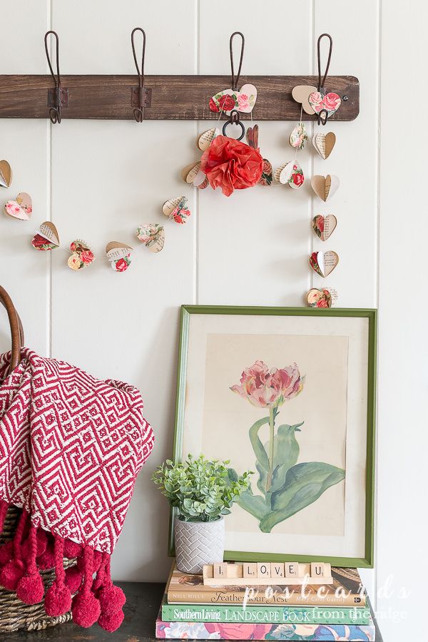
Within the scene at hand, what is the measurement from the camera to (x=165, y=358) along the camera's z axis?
1.07 m

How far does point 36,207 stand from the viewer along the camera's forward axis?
1073 mm

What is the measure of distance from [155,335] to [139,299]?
76 millimetres

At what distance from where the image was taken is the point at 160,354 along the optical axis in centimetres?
107

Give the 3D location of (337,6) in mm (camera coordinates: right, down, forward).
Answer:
(235, -601, 1048)

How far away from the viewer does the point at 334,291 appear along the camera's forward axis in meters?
1.04

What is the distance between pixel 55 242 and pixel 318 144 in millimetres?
533

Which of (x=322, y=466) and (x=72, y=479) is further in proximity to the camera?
(x=322, y=466)

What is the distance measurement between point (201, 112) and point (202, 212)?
0.62 feet

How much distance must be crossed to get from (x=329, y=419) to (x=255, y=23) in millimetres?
768

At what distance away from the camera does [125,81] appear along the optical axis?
1.04 metres

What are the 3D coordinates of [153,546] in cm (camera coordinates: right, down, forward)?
(-12, 43, 106)

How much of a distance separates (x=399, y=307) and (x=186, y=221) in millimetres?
441

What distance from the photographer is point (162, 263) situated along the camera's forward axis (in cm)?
107

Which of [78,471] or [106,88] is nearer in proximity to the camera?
[78,471]

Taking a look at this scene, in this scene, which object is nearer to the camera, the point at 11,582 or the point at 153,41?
the point at 11,582

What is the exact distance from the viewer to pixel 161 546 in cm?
106

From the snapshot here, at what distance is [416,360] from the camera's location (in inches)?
41.3

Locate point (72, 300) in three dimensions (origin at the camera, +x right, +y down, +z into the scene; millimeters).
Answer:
(-277, -40, 1073)

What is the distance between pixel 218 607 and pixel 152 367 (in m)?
0.43

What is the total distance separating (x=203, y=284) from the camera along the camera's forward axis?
3.50 ft
